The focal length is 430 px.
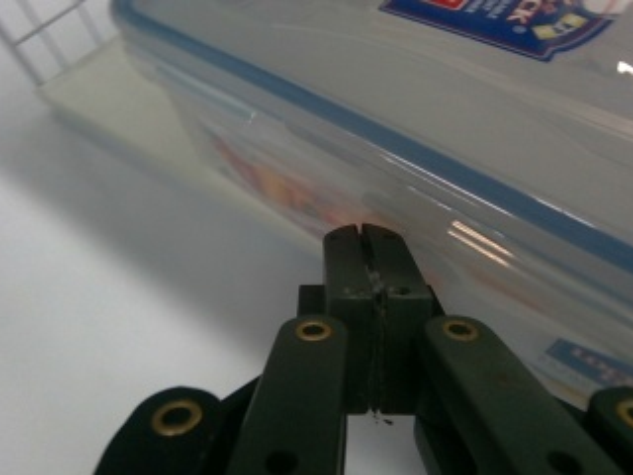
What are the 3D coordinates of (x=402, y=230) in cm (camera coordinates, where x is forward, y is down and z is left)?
(10.4, -0.2, -2.1)

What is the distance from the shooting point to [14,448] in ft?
0.462

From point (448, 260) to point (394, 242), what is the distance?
0.013m

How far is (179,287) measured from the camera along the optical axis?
16.7 cm

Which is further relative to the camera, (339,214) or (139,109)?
(139,109)

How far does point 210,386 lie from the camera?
0.145m

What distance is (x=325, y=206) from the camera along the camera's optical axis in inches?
5.43

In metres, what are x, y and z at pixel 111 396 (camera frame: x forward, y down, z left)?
(0.147, 0.054, 0.070)

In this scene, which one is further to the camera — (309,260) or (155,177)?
(155,177)

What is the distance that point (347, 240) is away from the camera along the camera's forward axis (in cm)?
10.4

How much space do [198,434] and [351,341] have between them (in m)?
0.033

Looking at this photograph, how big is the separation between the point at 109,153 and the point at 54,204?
3.5 centimetres

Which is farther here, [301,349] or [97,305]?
[97,305]

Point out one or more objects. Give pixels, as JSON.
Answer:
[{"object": "box", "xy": [519, 149]}]

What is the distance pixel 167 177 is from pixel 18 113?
109 millimetres

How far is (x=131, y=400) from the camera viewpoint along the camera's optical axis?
0.145 metres

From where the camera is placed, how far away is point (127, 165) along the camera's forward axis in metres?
0.206

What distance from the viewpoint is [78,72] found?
241mm
